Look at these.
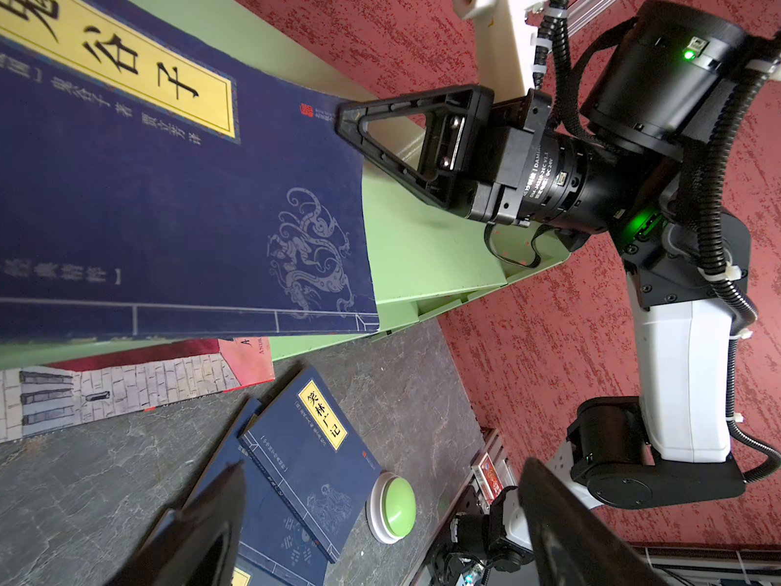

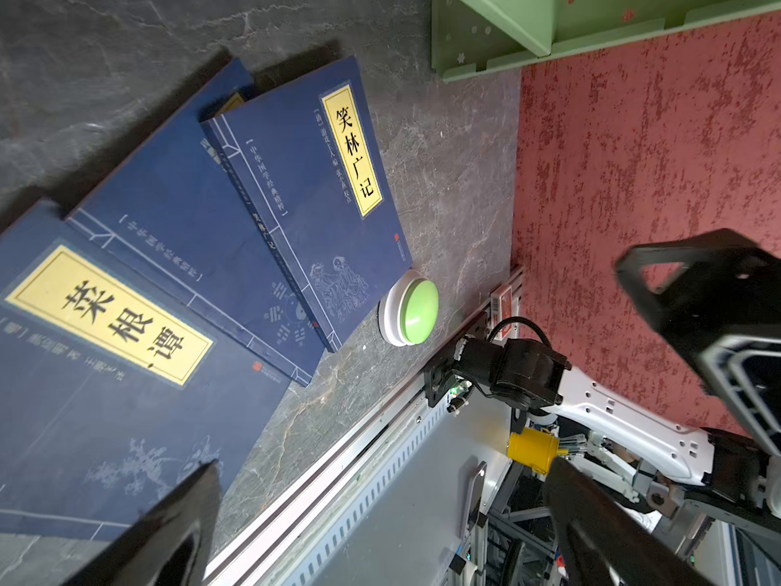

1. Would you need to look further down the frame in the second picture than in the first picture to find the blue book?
No.
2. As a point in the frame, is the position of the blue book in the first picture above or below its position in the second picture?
Below.
